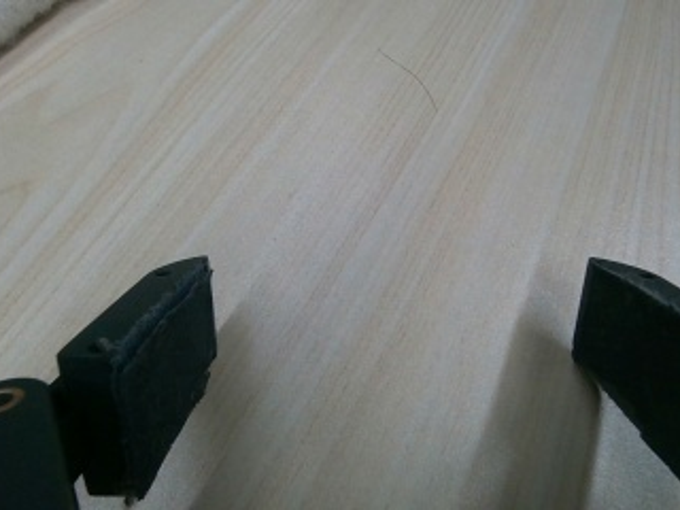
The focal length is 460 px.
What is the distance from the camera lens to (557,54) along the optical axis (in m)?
0.147

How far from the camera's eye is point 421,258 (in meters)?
0.115

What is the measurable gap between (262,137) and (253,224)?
0.096 feet

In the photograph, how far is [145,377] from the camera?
62mm

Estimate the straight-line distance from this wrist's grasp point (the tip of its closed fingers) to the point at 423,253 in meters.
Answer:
0.011

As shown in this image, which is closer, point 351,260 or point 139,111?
point 351,260

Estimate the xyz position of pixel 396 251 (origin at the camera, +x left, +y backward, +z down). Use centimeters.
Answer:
(-1.4, -11.6, -0.1)

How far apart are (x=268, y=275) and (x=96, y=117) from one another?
0.076 metres

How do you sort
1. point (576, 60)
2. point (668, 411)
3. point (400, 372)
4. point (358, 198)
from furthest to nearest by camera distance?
point (576, 60) > point (358, 198) > point (400, 372) > point (668, 411)

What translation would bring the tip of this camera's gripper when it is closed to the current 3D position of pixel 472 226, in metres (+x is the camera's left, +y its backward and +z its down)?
(-0.021, -0.005, -0.015)

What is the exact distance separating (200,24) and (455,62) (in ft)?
0.285

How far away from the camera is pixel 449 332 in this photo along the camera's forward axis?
10.6cm

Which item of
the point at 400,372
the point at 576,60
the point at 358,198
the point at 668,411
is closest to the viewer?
the point at 668,411

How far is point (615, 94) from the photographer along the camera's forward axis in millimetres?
138

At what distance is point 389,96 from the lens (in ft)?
0.460

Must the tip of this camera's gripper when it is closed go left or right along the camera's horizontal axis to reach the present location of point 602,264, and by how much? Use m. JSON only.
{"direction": "right", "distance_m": 0.036}

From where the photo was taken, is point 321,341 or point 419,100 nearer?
point 321,341

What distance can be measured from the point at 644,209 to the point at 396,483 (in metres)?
0.095

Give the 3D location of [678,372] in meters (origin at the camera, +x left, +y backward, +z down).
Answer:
(-0.052, -0.069, 0.018)

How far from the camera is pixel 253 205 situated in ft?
0.404

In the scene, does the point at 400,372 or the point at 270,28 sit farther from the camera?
the point at 270,28

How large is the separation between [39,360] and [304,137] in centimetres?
8.6

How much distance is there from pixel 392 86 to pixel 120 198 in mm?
85

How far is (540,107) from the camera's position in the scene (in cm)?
13.7

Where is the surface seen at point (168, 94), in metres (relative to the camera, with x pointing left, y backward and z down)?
(0.052, -0.143, -0.049)

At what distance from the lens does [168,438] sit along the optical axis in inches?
2.72

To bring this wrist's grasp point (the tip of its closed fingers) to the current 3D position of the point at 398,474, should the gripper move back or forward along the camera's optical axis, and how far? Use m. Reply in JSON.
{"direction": "back", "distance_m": 0.021}
